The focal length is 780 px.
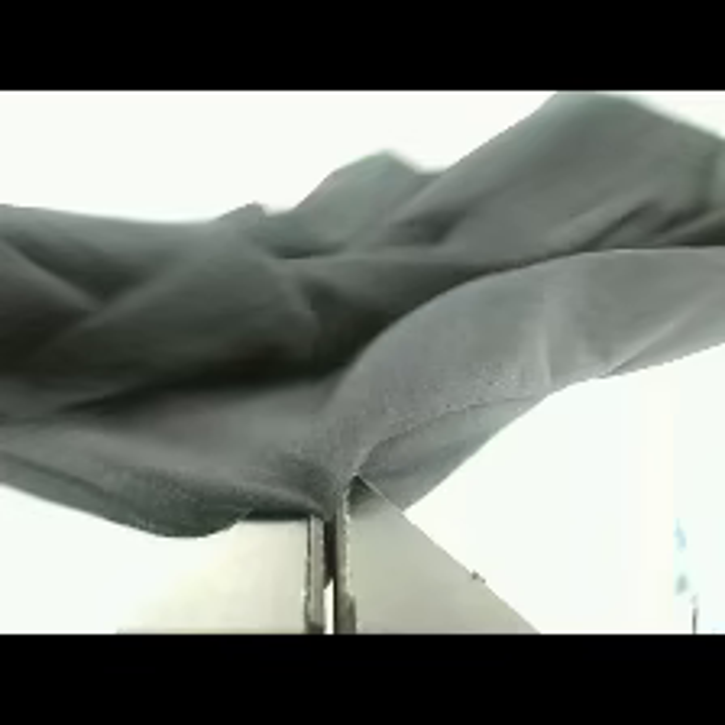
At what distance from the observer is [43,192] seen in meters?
0.338

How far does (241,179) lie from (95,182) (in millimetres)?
79

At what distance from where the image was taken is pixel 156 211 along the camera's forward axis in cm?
37.2

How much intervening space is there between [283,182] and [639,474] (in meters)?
0.437

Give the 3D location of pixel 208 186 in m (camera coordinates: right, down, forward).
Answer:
(-0.065, -0.095, 0.391)

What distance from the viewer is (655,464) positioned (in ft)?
2.296

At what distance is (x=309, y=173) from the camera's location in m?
0.431

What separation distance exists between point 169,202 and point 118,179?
2.8cm

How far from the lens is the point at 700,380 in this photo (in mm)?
762

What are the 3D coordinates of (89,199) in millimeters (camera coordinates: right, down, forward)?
(-112, -80, 351)

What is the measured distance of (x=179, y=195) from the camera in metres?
0.380

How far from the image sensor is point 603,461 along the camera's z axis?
0.644m

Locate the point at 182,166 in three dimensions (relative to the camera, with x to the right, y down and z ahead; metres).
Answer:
(-0.076, -0.102, 0.381)

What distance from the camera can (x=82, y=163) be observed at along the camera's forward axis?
34.9 centimetres

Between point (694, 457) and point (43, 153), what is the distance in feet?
2.134

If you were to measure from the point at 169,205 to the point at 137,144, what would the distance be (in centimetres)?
3.2

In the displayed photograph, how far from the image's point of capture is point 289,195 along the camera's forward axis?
421mm

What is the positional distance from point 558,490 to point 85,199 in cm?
41.3
